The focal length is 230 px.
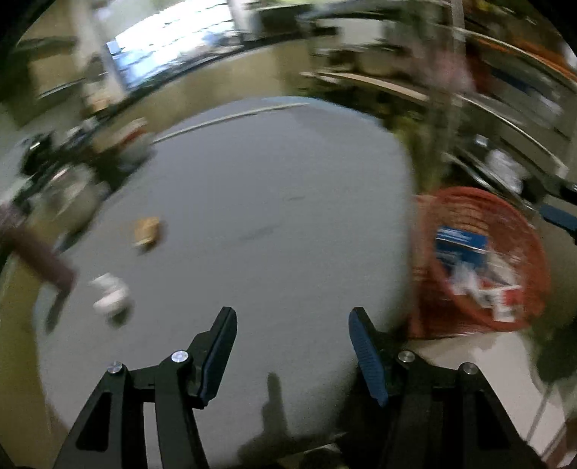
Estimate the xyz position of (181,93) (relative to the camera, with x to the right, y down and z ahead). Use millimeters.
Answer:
(-689, -935, 1197)

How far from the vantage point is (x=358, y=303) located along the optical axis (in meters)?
0.180

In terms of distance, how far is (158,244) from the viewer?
286 mm

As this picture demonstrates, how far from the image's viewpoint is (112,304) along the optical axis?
20.8 centimetres

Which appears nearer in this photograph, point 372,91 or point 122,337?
point 122,337

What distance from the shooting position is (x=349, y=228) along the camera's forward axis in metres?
0.230

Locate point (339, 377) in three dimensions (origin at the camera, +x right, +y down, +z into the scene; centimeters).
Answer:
(3.9, 10.6, 14.7)

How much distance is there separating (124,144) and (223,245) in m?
0.456

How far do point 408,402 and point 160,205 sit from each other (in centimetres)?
40.3

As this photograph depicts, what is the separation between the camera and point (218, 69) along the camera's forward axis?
3.873 ft

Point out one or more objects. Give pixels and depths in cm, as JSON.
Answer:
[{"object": "grey table", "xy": [276, 189], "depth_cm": 29.5}, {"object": "tan scrap", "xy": [147, 230], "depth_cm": 27.5}]

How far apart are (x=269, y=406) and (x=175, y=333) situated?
4.60 inches

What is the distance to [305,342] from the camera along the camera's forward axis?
0.556 ft

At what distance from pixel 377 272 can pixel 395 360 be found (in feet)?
0.431

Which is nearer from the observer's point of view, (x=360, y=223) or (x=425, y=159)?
(x=360, y=223)

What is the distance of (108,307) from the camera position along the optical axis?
0.673 feet

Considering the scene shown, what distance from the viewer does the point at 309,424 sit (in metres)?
0.128

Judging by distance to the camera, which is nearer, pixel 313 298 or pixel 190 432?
pixel 190 432
